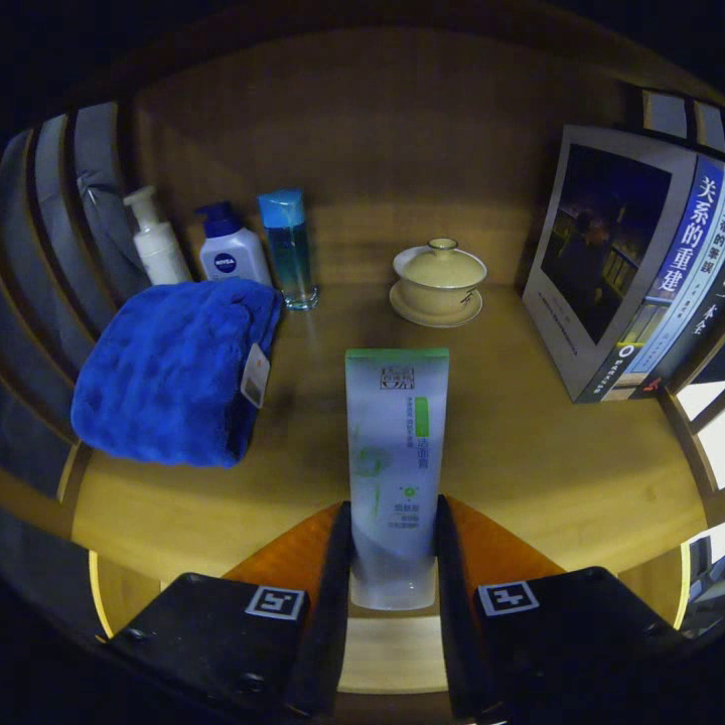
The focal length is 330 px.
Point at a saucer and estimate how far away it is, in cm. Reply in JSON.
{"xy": [436, 320], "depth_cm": 30.5}
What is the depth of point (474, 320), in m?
0.332
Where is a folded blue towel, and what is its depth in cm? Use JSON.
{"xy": [174, 373], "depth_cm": 20.3}
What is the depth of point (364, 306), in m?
0.350
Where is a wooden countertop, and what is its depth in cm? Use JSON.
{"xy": [546, 454], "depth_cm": 22.4}
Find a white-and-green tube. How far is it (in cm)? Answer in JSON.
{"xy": [394, 473], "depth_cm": 11.7}
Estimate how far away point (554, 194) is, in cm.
24.9
